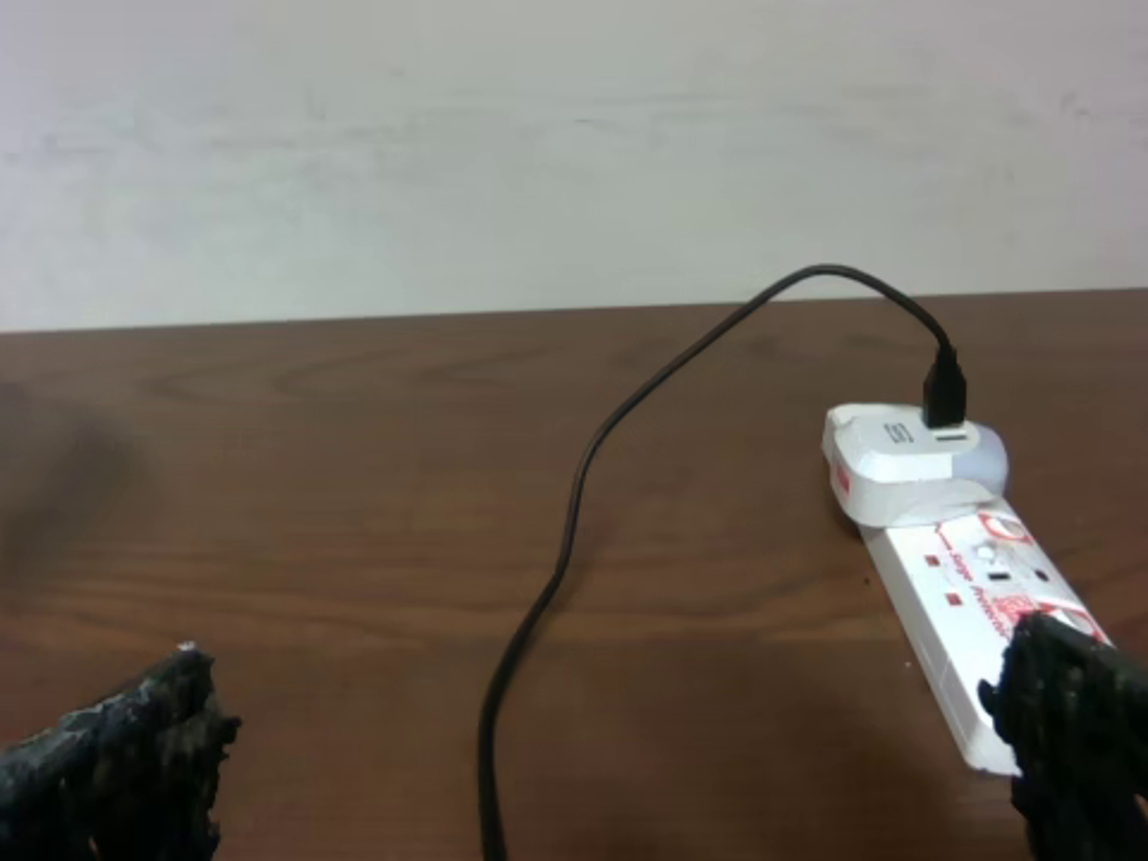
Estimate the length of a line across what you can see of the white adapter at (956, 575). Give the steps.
True span ≈ 6.6 cm
Endpoints: (895, 605), (1031, 539)
Span in pixels = √((1031 - 895)² + (605 - 539)²) = 151 px
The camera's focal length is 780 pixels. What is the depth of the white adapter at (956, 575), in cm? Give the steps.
Distance from the camera = focal length · true span / span in pixels = 780 · 6.6 / 151 = 34.1 cm
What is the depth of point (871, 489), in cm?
32.8
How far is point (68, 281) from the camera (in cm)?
62.5
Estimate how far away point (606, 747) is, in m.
0.282
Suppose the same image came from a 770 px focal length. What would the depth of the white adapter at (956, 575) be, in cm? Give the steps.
Distance from the camera = focal length · true span / span in pixels = 770 · 6.6 / 151 = 33.7 cm
